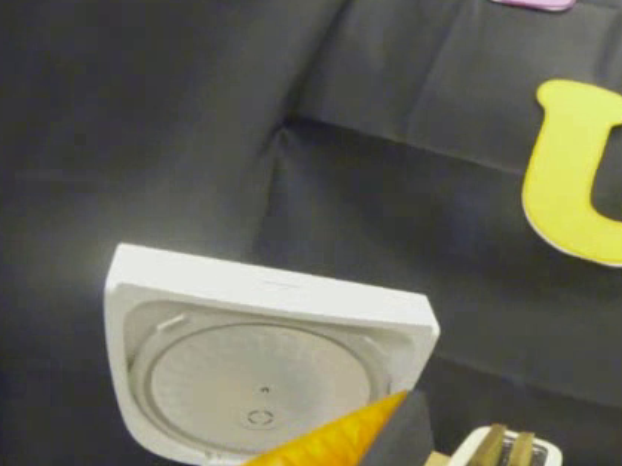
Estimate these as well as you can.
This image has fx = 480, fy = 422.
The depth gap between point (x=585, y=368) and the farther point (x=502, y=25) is 0.109 meters.
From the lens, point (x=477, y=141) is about 0.790 meters away.
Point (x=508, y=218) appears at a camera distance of 0.752 meters.
